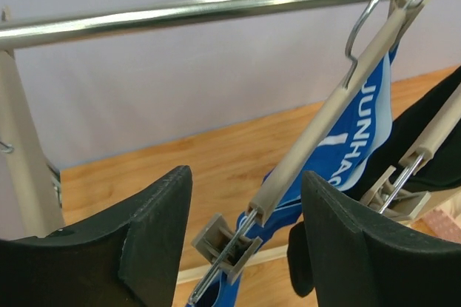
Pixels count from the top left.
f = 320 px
To line up with the bar near (28,32), the gripper must shift left.
The remaining forward travel before the fingers are even with the bar near (28,32) is 0.6 inches.
